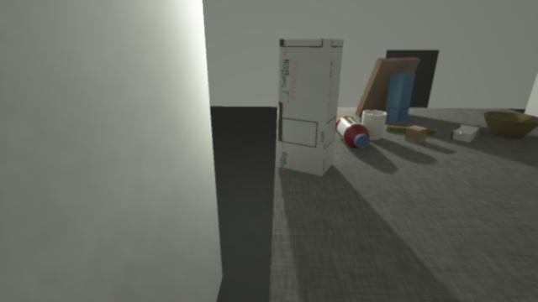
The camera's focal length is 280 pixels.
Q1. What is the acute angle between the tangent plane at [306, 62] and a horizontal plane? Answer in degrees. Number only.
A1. 90

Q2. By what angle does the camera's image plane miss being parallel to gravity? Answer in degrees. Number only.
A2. 21

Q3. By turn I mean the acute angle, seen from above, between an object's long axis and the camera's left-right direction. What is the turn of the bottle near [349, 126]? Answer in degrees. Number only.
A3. 88

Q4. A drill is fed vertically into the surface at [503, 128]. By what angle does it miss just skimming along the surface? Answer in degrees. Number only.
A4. 29

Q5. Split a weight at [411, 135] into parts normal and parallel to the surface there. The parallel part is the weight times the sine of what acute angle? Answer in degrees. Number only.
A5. 90

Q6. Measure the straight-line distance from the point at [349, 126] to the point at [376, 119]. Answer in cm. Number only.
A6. 8.7

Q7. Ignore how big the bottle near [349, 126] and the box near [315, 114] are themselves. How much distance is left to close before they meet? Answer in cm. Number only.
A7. 8.0

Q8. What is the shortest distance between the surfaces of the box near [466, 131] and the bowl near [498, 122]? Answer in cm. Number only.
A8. 2.5

